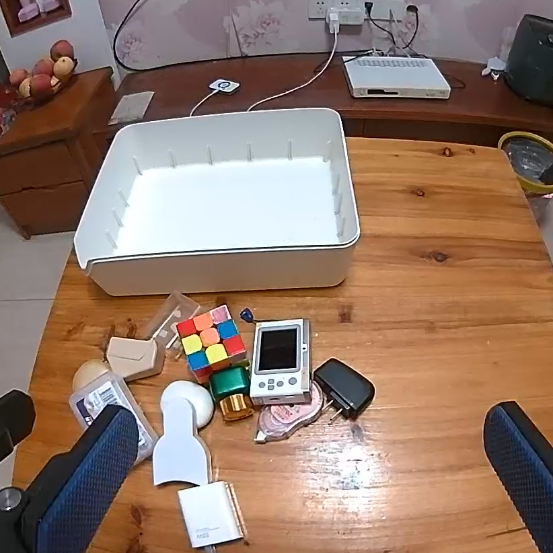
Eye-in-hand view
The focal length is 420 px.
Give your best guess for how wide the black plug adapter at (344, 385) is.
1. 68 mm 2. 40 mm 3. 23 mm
2
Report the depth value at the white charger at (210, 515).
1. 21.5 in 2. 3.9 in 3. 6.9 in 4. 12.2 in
4
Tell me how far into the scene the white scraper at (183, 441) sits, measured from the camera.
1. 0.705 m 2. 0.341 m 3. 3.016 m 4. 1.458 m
2
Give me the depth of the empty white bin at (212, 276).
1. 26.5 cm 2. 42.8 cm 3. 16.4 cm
2
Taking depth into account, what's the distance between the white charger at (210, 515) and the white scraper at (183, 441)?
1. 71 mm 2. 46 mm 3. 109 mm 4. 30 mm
1
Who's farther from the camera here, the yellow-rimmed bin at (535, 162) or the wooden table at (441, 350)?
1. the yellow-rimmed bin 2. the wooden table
1
